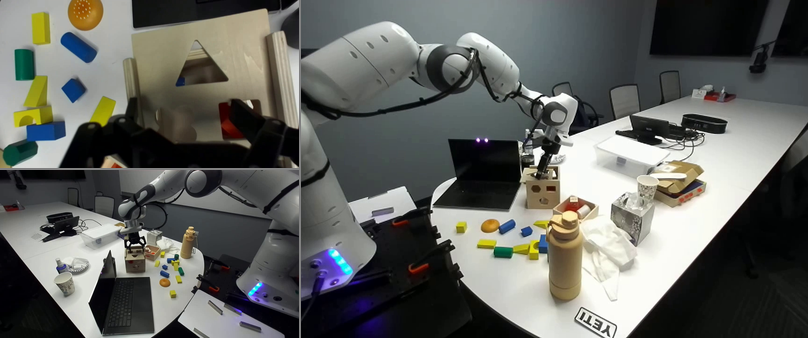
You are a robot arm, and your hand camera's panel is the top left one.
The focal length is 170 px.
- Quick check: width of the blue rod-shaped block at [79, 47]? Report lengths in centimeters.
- 2.9 cm
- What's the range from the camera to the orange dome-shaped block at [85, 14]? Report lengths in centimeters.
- 31.3 cm
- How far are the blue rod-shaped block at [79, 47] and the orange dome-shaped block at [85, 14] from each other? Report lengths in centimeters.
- 6.3 cm
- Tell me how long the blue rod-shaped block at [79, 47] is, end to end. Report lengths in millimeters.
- 68 mm
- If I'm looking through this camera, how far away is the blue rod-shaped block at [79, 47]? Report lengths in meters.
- 0.304 m
